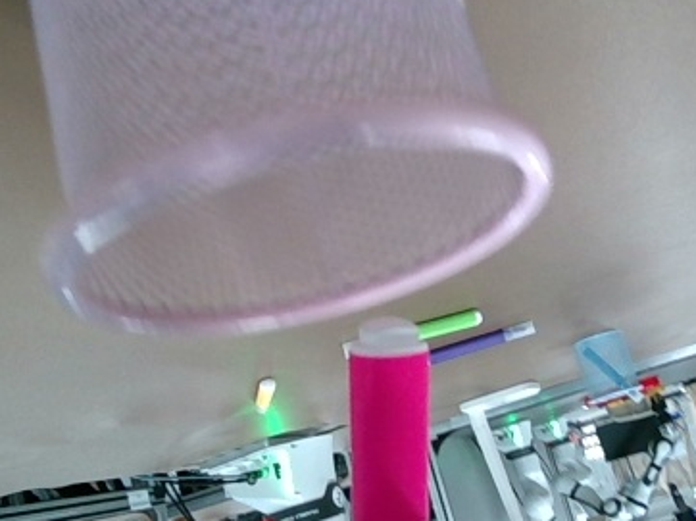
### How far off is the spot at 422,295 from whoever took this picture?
Its depth is about 60.2 cm.

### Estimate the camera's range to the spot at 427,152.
It's about 16.8 cm away.

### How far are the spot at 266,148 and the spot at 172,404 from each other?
They're about 69.8 cm apart.

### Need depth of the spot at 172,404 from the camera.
Close to 75.8 cm.

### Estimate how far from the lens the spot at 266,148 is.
Maybe 9.8 cm.

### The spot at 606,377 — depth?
Looks like 122.4 cm.

